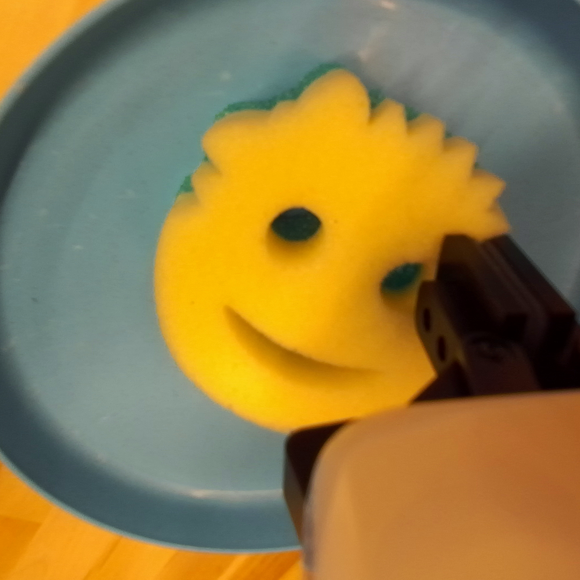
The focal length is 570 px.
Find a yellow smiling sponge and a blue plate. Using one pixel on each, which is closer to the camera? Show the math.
Yellow smiling sponge: at (333, 188), depth ≈ 14.6 cm
Blue plate: at (94, 418), depth ≈ 23.0 cm
Compare the depths: 14.6 < 23.0
Answer: yellow smiling sponge
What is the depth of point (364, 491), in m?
0.069
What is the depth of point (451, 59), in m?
0.175
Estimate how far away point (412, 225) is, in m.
0.150
